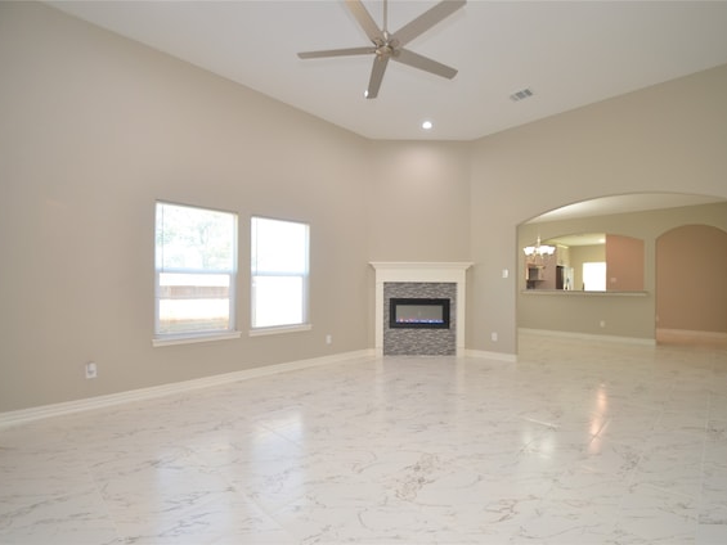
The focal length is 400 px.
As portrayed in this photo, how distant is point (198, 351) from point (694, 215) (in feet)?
30.2

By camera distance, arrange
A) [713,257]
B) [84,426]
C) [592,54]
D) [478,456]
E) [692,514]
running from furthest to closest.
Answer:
1. [713,257]
2. [592,54]
3. [84,426]
4. [478,456]
5. [692,514]

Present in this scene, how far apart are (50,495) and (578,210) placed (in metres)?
8.91

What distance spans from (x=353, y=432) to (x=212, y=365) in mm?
2282

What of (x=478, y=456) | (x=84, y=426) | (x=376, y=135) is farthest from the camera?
(x=376, y=135)

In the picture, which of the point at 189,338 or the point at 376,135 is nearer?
the point at 189,338

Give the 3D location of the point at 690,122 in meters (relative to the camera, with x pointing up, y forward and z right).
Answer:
(1.76, 4.54, 3.84)

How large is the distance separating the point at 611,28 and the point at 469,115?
2166 millimetres

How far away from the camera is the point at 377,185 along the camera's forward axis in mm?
6733

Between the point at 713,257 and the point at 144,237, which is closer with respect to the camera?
the point at 144,237

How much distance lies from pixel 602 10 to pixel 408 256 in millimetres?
4072

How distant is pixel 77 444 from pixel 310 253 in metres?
3.50

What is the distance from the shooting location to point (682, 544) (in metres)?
1.80

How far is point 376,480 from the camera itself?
2411 millimetres

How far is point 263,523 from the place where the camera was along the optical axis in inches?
78.6

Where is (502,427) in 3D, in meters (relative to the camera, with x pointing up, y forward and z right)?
(-1.30, 3.29, 1.17)

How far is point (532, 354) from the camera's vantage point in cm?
690

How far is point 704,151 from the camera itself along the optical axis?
4.43 m

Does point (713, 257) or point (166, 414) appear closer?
point (166, 414)

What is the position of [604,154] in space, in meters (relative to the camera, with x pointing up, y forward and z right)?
(1.59, 5.25, 3.25)

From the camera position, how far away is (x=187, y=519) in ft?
6.69

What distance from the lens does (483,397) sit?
4180 millimetres

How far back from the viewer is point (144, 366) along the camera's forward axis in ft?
13.7
